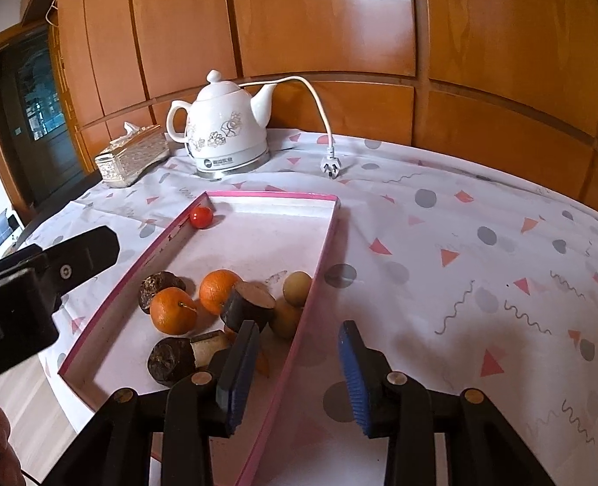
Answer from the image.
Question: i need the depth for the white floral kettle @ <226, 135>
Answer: It's 42.0 cm away.

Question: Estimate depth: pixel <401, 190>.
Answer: Around 35.3 cm.

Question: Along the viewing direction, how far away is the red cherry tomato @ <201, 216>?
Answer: I'd estimate 32.4 cm.

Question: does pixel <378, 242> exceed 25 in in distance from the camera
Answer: No

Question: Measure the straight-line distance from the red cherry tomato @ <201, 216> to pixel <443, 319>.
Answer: approx 29.7 cm

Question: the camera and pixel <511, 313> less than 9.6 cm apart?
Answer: No

